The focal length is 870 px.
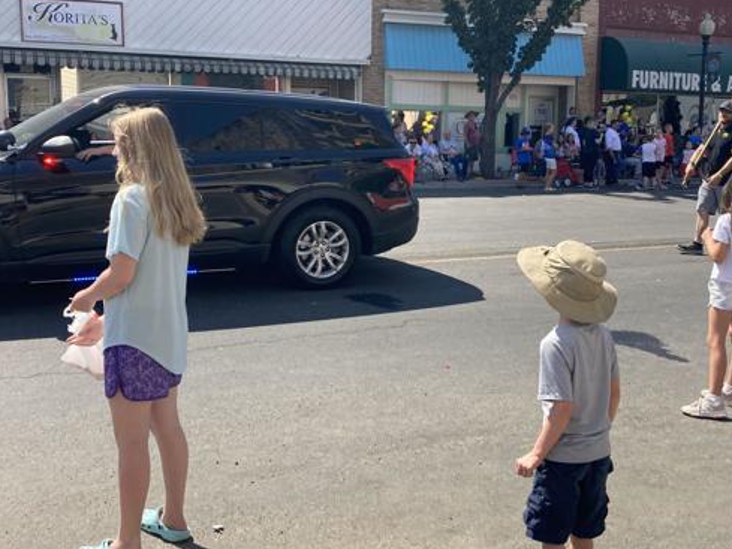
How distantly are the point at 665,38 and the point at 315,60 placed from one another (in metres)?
12.0

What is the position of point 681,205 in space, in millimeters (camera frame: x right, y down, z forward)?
(6326, -1380, 17262)

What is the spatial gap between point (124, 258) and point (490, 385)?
10.2 ft

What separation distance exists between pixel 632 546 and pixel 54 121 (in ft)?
18.9

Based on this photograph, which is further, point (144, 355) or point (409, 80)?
point (409, 80)

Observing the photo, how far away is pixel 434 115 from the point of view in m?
24.6

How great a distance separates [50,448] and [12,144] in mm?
3632

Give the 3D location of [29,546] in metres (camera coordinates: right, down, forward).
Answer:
(-1.36, 1.10, 3.55)

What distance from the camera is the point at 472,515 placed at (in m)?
3.89

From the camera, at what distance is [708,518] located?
12.8ft

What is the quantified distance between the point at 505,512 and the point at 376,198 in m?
5.08

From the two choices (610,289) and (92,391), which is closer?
(610,289)

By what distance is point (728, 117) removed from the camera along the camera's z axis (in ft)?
31.0

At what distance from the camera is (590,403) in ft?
9.68

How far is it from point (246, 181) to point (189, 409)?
329cm

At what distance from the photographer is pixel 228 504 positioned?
3.97m

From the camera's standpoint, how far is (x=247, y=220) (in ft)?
26.2

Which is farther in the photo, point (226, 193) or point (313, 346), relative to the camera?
point (226, 193)

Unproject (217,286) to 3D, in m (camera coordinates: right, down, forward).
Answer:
(-1.45, 0.12, 8.52)

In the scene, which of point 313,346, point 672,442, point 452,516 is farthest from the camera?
point 313,346

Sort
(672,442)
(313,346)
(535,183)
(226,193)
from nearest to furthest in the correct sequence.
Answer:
(672,442) → (313,346) → (226,193) → (535,183)

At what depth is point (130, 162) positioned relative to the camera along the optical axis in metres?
3.27

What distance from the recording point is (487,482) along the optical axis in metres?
4.24
